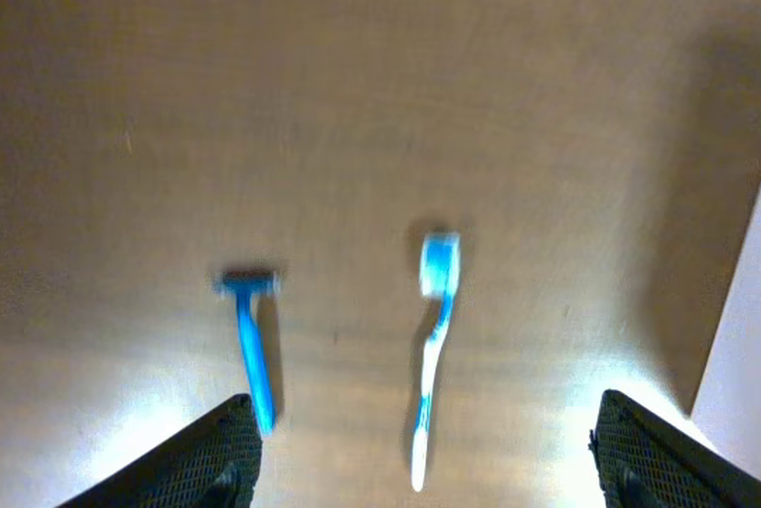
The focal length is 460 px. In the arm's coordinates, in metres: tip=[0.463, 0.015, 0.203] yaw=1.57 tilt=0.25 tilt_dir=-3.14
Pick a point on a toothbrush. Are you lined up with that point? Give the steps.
Toothbrush: at (440, 254)
Going straight down, the gripper lands at: (431, 241)
Offset right in the image ~ 0.006 m
Offset up in the image ~ -0.009 m
Image right, in the arm's axes = (cos(yaw), sin(yaw)) = (cos(1.57), sin(1.57)) = (0.001, 1.000)
Image up, in the arm's axes = (-sin(yaw), cos(yaw)) = (-1.000, 0.001)
Move = offset right * image right + offset up * image up = 0.006 * (0.001, 1.000) + (-0.009) * (-1.000, 0.001) = (0.009, 0.006) m
Goal = tip + move = (0.463, 0.015) + (0.009, 0.006) = (0.472, 0.021) m
Length of the move = sqrt(0.009**2 + 0.006**2) = 0.011 m
Lined up (within 0.02 m)? 0.011 < 0.02, so yes
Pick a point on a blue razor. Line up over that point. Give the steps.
Blue razor: at (250, 284)
Going straight down, the gripper lands at: (431, 241)
Offset right in the image ~ -0.120 m
Offset up in the image ~ -0.031 m
Image right, in the arm's axes = (cos(yaw), sin(yaw)) = (cos(1.57), sin(1.57)) = (0.001, 1.000)
Image up, in the arm's axes = (-sin(yaw), cos(yaw)) = (-1.000, 0.001)
Move = offset right * image right + offset up * image up = -0.120 * (0.001, 1.000) + (-0.031) * (-1.000, 0.001) = (0.031, -0.120) m
Goal = tip + move = (0.463, 0.015) + (0.031, -0.120) = (0.494, -0.105) m
Length of the move = sqrt(0.031**2 + (-0.120)**2) = 0.124 m
Lined up already (within 0.02 m)? 0.124 >= 0.02, so no
